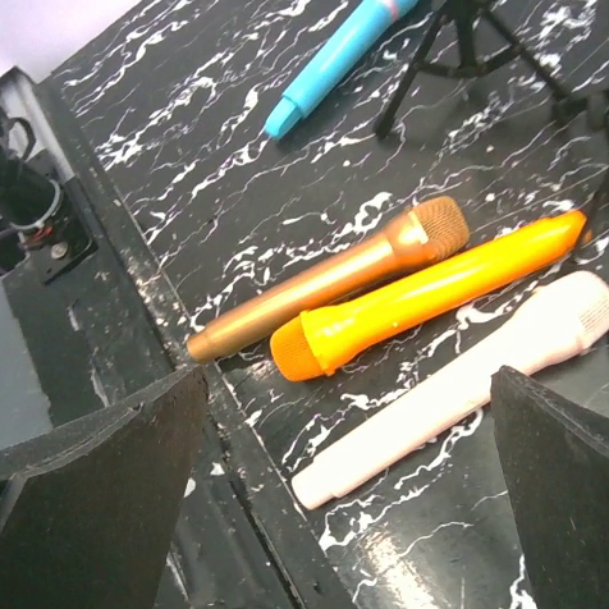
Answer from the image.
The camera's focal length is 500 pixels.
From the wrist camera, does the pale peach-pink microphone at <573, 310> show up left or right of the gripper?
right
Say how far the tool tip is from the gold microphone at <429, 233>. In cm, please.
22.3 centimeters
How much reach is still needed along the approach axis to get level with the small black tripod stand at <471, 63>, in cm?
35.2 centimeters
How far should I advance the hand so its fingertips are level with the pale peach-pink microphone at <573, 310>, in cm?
11.3 centimeters
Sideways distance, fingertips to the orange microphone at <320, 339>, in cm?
left 2.0 centimeters
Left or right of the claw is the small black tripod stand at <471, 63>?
right
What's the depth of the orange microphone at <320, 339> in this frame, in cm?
34.1 centimeters
